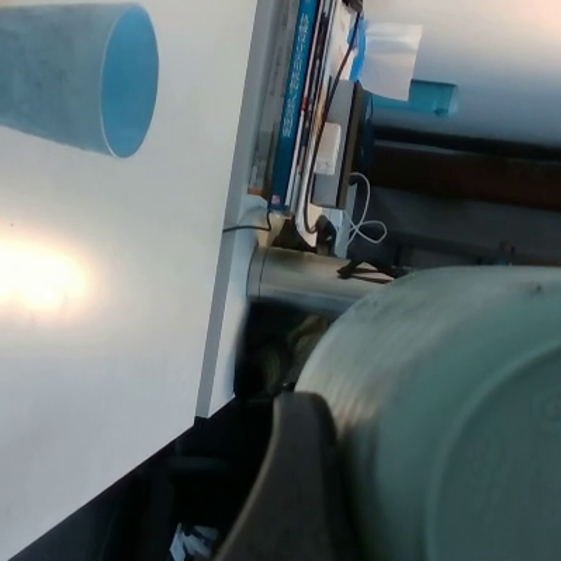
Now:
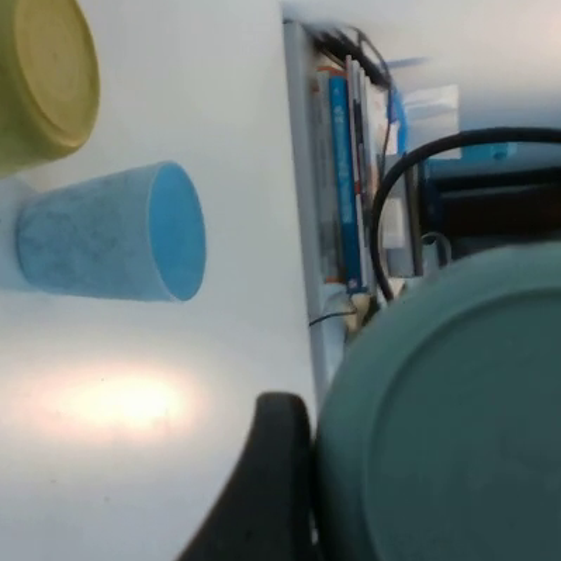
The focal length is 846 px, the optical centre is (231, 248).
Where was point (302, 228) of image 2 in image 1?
[241, 131]
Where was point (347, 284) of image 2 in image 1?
[270, 200]
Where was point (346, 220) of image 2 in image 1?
[285, 133]
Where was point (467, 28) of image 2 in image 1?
out of view
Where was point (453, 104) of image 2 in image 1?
[414, 45]
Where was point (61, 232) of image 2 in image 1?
[4, 51]
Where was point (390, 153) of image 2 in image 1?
[343, 79]
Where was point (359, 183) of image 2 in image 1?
[307, 99]
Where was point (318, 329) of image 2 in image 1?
[230, 238]
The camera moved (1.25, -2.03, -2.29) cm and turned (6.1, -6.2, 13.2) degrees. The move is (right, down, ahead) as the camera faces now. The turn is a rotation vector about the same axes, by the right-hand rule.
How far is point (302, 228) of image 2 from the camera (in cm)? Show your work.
Same point in image 1: (241, 131)
Lens distortion: small
Corrected for the turn = (241, 131) rotated by (-6.1, 6.2, -13.2) degrees = (315, 211)
Disparity in y = 211 − 228 = -17 px
Pixels from centre = 211 − 248 = -37 px
Depth = (focal length × move down − pixels from centre × move ahead) ÷ disparity = (846 × (-2.03) − (-37) × (-2.29)) ÷ (-17) = (-1717.38 − 84.73) ÷ (-17) = -1802.11 ÷ (-17) = 106.0 cm
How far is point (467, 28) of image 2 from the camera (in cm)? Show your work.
Same point in image 1: out of view, so can't triangulate
Estimated depth ≈ 116.1 cm
